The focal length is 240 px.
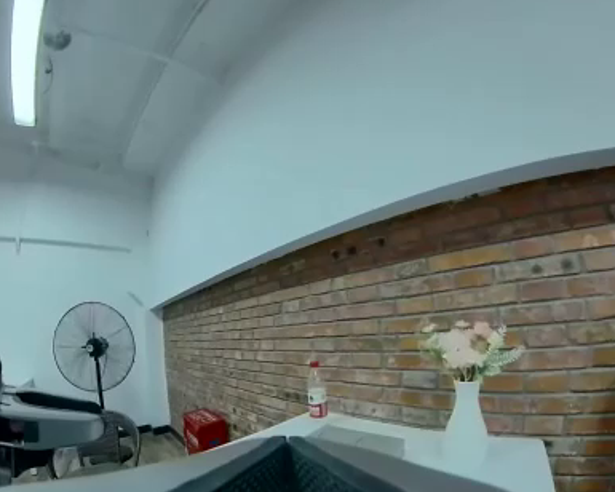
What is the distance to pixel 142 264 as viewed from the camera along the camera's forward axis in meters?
2.315

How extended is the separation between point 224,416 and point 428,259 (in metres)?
1.435

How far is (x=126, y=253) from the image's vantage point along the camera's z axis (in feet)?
7.372

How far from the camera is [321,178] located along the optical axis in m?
0.863

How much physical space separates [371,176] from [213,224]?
38.23 inches

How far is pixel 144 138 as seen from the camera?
7.003ft

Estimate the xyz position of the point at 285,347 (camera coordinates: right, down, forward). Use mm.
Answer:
(-98, 443, 990)

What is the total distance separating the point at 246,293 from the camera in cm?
125.7

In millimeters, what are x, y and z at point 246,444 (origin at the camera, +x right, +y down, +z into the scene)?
(-26, 84, 78)

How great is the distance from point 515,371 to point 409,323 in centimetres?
32.5

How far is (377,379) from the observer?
27.19 inches

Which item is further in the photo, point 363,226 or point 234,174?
point 234,174

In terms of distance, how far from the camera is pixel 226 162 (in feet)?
4.604

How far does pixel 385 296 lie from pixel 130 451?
2.498 metres

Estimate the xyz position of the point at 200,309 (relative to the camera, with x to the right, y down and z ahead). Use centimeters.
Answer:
(-78.1, 43.4, 161.0)

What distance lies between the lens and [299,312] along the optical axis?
0.981 meters

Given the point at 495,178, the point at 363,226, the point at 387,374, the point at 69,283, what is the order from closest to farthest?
the point at 495,178
the point at 387,374
the point at 363,226
the point at 69,283

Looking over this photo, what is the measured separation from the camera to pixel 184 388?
5.406 ft

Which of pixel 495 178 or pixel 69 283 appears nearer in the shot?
pixel 495 178

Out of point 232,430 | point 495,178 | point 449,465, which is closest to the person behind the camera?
point 449,465

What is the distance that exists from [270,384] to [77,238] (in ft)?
8.245

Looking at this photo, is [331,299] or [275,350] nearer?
[331,299]

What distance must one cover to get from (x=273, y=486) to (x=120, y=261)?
2.871 metres
